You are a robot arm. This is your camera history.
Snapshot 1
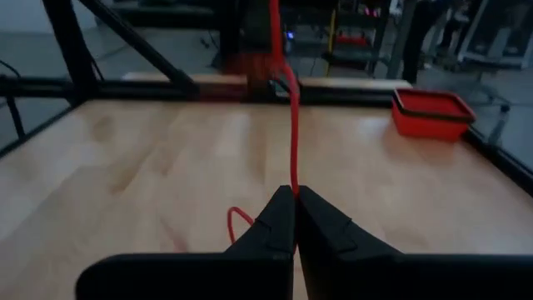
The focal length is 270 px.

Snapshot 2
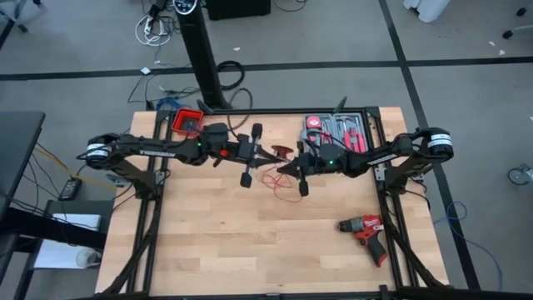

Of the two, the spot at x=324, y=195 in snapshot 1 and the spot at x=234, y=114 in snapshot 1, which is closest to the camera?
Between the spot at x=234, y=114 in snapshot 1 and the spot at x=324, y=195 in snapshot 1, the nearer to the camera turns out to be the spot at x=324, y=195 in snapshot 1.
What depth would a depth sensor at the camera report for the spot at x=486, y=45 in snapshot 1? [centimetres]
The photo places the spot at x=486, y=45 in snapshot 1 at a depth of 232.7 centimeters.
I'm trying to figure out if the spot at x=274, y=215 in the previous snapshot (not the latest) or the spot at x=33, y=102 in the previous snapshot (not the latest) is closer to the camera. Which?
Weighing the spot at x=274, y=215 in the previous snapshot (not the latest) against the spot at x=33, y=102 in the previous snapshot (not the latest) for camera distance, the nearer is the spot at x=274, y=215 in the previous snapshot (not the latest).
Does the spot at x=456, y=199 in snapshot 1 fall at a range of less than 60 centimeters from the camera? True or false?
true
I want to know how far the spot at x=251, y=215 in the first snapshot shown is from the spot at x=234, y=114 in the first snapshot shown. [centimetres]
The distance of the spot at x=251, y=215 in the first snapshot shown from the spot at x=234, y=114 in the first snapshot shown is about 25.8 centimeters.
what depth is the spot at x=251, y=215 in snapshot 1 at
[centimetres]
The scene depth at the spot at x=251, y=215 in snapshot 1 is 30.3 centimeters.
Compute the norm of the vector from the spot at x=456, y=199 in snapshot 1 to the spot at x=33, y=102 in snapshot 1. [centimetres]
From the spot at x=456, y=199 in snapshot 1 to the spot at x=33, y=102 in snapshot 1 it is 76.2 centimeters.
